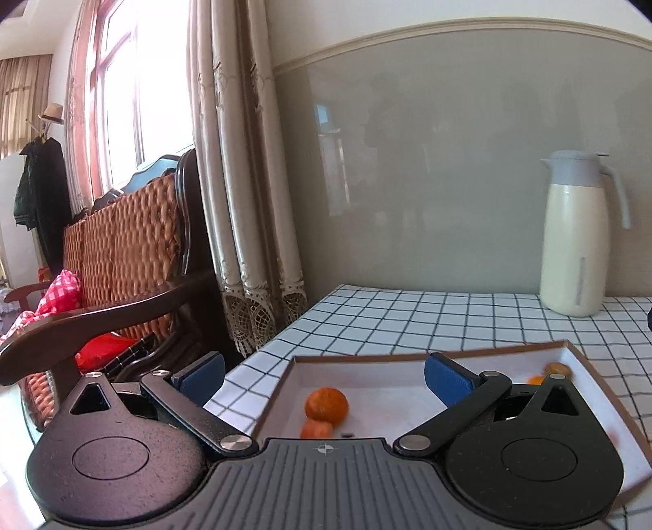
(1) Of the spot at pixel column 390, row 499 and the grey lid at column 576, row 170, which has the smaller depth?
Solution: The spot at pixel column 390, row 499
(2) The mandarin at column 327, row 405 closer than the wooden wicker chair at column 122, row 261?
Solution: Yes
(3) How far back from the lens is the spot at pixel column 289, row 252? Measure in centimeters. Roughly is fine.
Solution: 67 cm
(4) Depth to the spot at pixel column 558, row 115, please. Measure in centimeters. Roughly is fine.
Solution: 38 cm
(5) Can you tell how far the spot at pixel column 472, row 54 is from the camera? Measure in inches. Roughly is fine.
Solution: 16 in
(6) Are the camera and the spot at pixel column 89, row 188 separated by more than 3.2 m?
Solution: No
